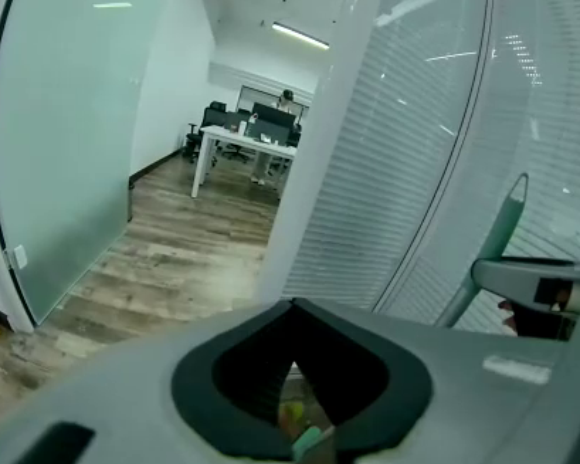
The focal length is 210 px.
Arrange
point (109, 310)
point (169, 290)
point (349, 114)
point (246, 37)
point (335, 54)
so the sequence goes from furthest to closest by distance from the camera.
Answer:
point (246, 37), point (169, 290), point (109, 310), point (349, 114), point (335, 54)

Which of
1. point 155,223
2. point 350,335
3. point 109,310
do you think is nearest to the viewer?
point 350,335

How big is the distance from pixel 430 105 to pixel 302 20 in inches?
182.25

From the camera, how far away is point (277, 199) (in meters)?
3.053

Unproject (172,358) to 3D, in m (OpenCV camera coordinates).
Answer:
(-0.038, 0.043, 0.062)

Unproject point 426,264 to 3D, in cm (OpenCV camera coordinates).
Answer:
(44.1, 11.7, 63.7)

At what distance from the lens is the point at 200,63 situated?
2.926 meters

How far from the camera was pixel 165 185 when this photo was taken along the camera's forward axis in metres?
2.238

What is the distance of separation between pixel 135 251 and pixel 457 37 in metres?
1.852

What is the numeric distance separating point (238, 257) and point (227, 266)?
139 millimetres

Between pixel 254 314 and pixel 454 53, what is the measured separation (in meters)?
0.772

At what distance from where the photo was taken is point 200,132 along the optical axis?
3612 millimetres

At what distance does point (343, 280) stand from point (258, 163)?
118.31 inches

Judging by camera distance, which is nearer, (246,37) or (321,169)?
(321,169)

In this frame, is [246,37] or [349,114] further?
[246,37]

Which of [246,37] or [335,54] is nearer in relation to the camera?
[335,54]

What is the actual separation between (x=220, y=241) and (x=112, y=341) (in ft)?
3.467

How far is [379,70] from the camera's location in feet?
1.272

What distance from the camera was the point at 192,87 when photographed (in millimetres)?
2965

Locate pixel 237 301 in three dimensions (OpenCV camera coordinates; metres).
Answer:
(-0.300, 0.408, 1.217)

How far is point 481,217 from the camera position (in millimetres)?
478

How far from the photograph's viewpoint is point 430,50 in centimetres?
37.6

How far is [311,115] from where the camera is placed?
1.355 ft
